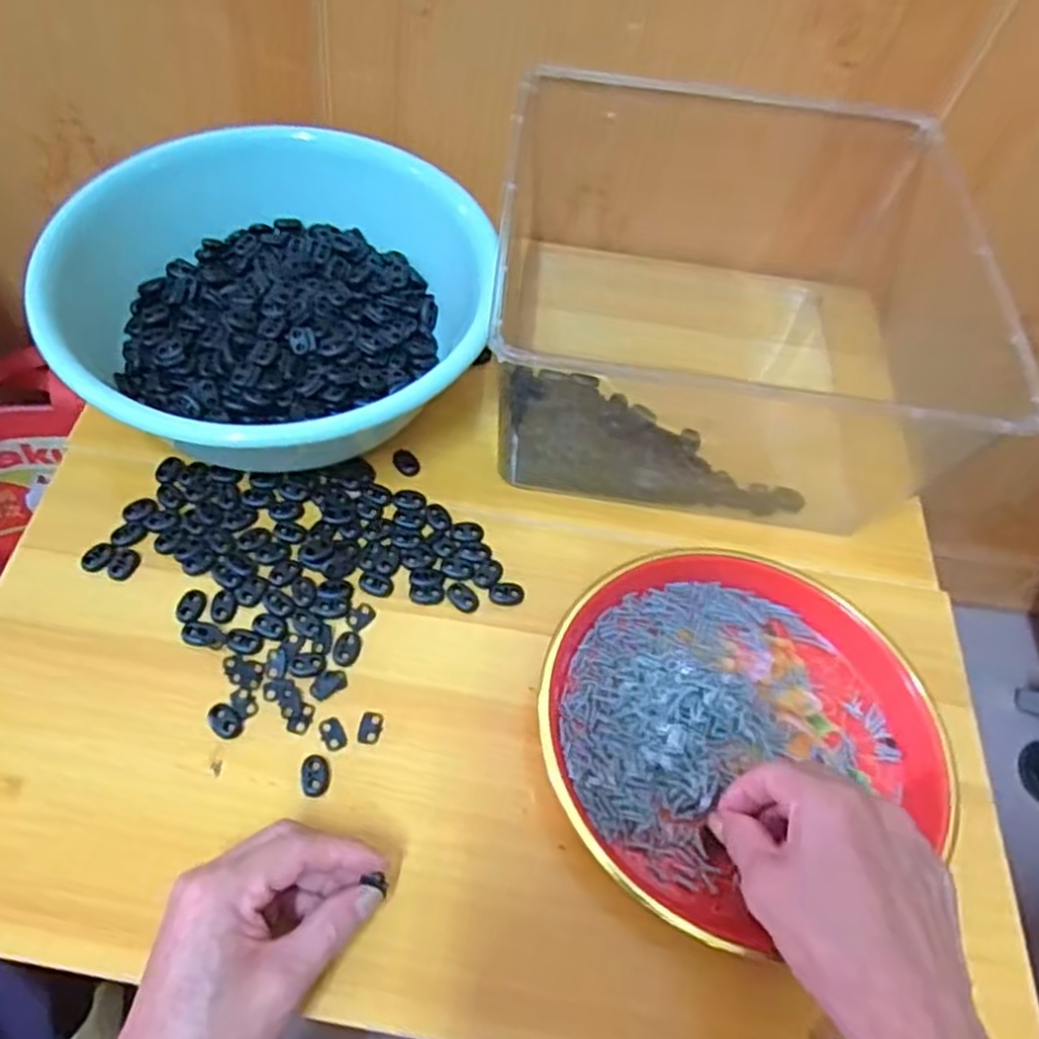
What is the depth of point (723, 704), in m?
0.431
